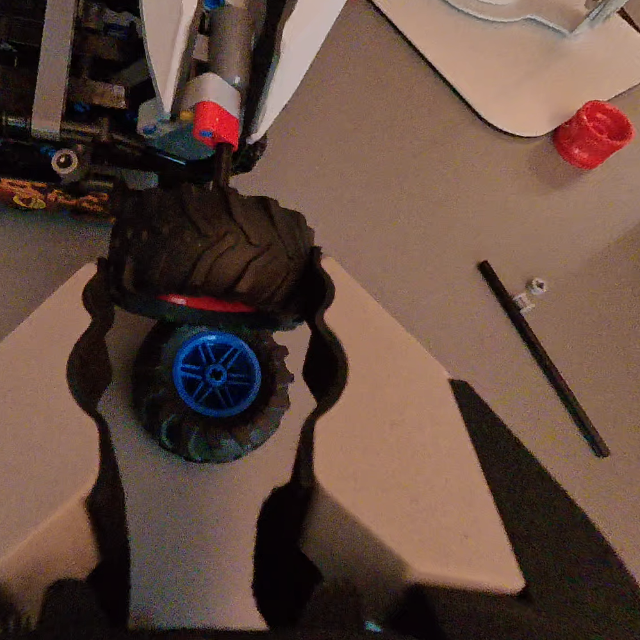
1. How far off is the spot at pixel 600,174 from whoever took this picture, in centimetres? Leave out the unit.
32.7
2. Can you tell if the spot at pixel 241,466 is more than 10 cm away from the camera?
Yes
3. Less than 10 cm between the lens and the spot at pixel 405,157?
No
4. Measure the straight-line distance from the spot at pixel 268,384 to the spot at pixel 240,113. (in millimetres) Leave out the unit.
87
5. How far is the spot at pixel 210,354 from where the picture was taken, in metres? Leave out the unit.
0.176
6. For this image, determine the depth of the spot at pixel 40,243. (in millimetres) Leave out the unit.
187
